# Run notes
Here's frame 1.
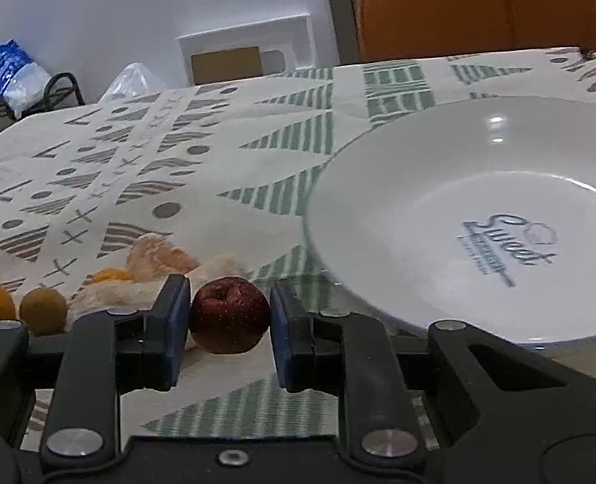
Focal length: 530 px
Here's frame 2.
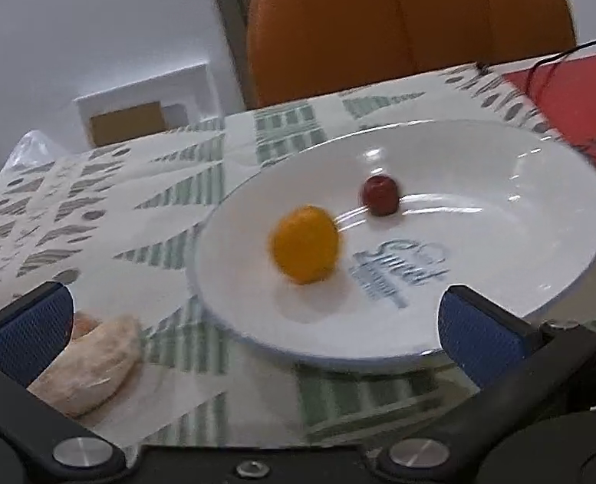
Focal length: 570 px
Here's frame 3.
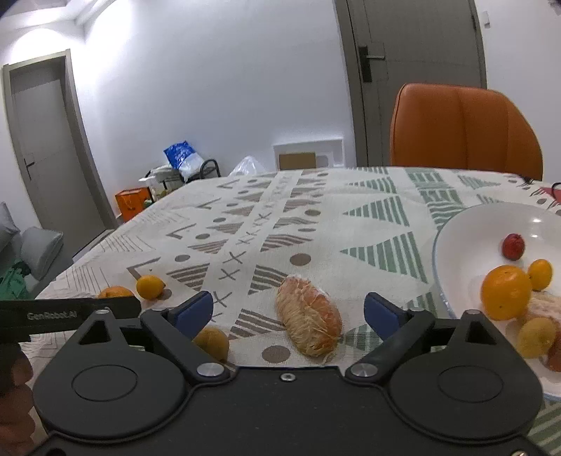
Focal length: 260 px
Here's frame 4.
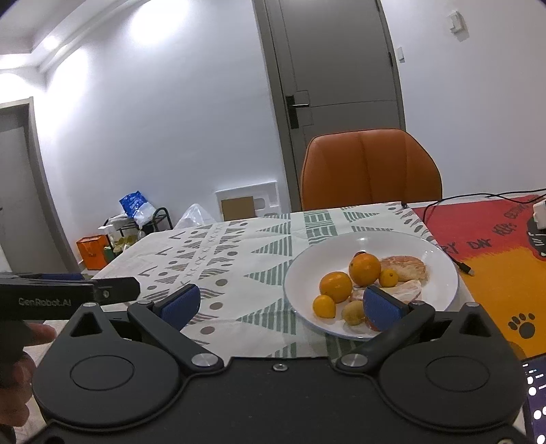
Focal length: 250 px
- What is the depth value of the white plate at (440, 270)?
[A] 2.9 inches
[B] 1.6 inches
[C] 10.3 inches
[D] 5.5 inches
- [C]
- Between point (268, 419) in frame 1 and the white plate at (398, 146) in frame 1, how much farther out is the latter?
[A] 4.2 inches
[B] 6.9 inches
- [A]
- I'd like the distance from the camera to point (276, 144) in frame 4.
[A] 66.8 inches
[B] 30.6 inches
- [A]
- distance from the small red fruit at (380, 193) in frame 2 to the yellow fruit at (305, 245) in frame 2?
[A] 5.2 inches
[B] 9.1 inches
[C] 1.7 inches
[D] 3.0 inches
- [D]
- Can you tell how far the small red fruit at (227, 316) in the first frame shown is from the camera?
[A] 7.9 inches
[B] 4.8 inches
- [B]
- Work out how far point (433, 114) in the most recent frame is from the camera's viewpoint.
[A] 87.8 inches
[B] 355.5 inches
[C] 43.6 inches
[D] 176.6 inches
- [C]
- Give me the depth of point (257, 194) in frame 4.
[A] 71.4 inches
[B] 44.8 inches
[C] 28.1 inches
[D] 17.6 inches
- [A]
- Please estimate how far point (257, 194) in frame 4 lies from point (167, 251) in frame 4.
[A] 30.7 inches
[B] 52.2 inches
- [B]
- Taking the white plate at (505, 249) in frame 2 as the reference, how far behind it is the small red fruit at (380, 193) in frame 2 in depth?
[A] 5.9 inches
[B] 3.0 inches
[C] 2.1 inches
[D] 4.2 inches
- [C]
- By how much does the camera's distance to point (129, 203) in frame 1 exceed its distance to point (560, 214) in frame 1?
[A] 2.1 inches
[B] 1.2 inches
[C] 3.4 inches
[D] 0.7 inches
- [C]
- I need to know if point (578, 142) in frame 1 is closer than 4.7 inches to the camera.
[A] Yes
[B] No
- [B]
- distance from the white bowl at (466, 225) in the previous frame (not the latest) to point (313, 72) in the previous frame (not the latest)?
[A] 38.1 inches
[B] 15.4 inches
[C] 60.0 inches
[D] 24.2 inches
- [C]
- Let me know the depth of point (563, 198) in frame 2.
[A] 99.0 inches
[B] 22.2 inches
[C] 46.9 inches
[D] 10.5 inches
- [D]
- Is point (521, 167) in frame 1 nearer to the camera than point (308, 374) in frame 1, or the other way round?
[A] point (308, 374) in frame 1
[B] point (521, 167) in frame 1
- [A]
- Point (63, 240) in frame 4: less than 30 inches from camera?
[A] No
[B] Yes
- [A]
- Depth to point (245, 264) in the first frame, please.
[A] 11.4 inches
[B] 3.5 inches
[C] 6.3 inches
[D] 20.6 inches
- [A]
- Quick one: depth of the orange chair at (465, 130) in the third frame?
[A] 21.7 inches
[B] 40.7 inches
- [A]
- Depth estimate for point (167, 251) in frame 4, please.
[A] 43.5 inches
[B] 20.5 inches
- [B]
